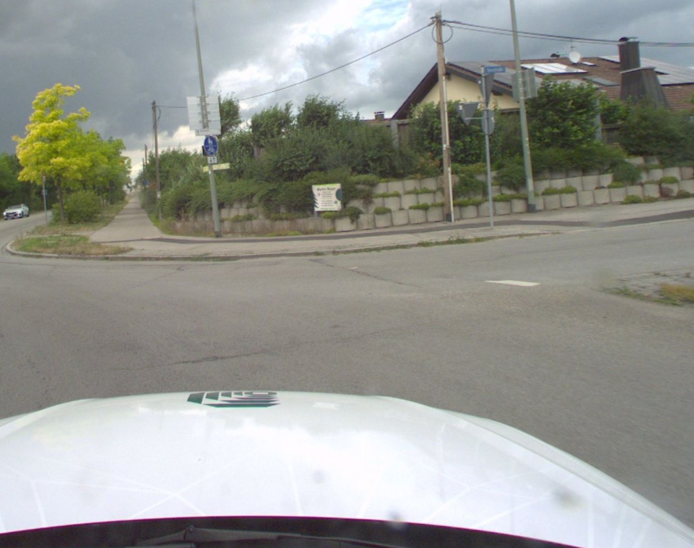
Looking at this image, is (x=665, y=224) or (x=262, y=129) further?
(x=262, y=129)

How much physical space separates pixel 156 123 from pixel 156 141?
3.15 ft

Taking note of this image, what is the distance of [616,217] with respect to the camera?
47.5 ft

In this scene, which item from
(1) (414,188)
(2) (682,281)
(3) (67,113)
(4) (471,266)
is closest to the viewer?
(2) (682,281)

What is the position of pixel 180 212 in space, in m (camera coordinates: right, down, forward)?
(-6.20, -2.17, 19.58)

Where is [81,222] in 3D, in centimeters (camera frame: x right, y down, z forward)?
(-1504, -267, 2876)

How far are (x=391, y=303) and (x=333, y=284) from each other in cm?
155

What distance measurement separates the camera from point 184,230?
727 inches

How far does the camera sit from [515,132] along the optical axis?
56.3 ft

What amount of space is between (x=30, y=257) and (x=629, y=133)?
1791 centimetres

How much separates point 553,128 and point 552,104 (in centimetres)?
73

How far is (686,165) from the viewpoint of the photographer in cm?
1774

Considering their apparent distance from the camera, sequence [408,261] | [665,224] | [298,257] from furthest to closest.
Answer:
[665,224] > [298,257] > [408,261]

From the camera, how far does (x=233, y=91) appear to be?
2222 cm

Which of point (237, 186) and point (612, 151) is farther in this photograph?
point (237, 186)

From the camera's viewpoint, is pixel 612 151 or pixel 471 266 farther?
pixel 612 151

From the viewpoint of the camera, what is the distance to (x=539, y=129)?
1711cm

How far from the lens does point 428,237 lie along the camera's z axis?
12658 millimetres

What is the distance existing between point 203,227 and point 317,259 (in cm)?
809

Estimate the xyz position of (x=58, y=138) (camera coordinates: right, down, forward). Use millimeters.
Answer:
(-14736, -6640, 25125)

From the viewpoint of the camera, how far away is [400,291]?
758cm

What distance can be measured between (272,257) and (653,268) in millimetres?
6331

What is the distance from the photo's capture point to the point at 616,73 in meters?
35.8
